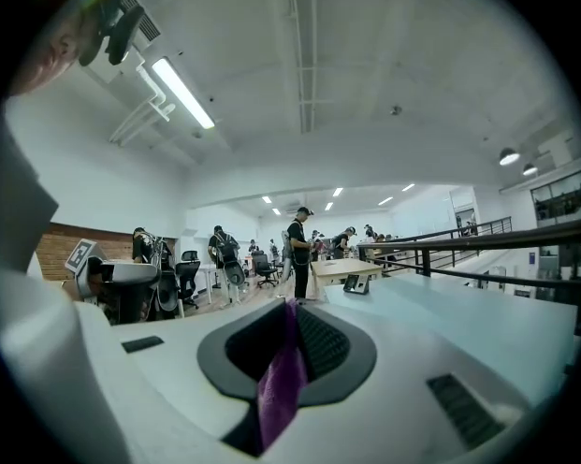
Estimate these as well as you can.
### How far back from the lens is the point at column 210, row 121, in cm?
146.2 cm

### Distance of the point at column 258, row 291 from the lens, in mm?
3426 mm

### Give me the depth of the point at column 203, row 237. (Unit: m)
3.329 m

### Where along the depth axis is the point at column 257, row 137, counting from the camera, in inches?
101.0 in

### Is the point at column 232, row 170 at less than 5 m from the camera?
yes

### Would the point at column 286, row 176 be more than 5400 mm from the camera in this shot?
no

